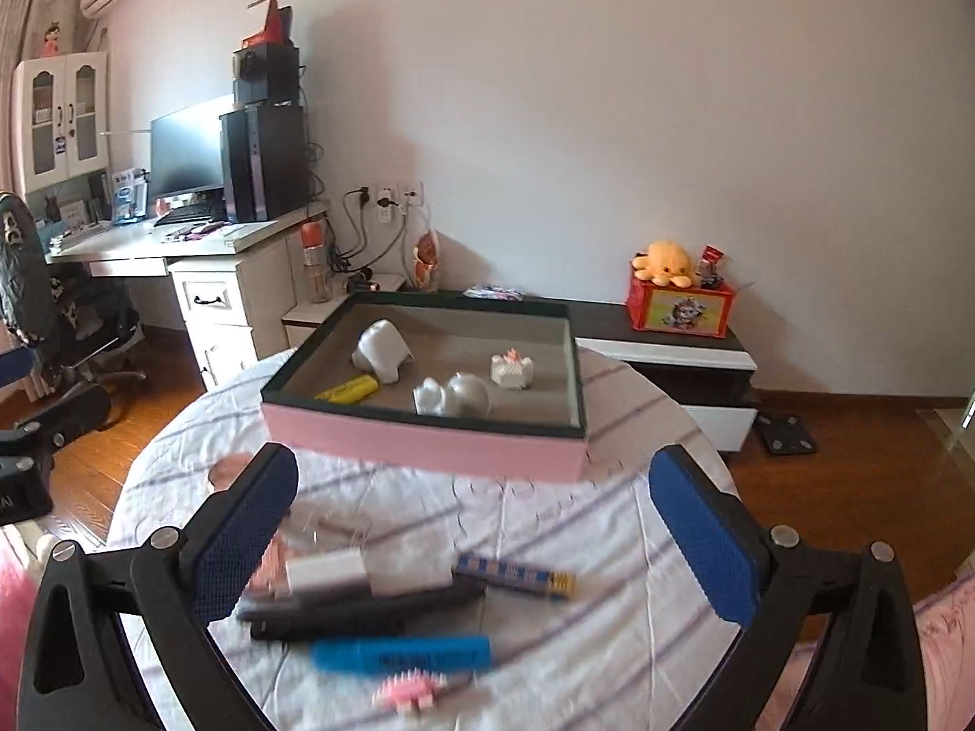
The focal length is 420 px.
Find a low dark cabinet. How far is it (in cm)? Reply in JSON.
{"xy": [670, 340], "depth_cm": 119.7}
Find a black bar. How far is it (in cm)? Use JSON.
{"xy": [363, 610], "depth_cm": 19.5}
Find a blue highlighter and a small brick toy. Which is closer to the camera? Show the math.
Blue highlighter: pixel (404, 656), depth ≈ 18.2 cm
Small brick toy: pixel (512, 370), depth ≈ 43.1 cm
Comparison: 18.2 < 43.1
Closer: blue highlighter
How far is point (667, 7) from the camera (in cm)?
96.9
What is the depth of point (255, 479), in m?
0.09
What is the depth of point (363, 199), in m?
1.43
